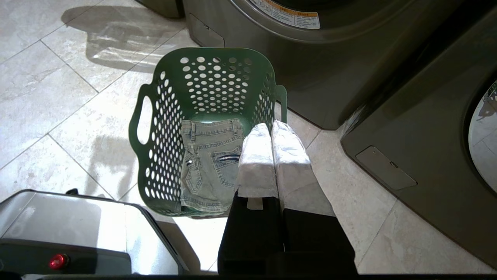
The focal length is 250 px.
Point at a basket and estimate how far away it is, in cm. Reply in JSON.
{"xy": [212, 86], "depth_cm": 72.3}
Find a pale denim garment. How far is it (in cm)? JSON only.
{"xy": [212, 140], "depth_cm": 77.0}
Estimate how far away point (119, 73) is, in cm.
90.2
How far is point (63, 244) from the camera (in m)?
0.482
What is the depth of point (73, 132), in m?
0.811
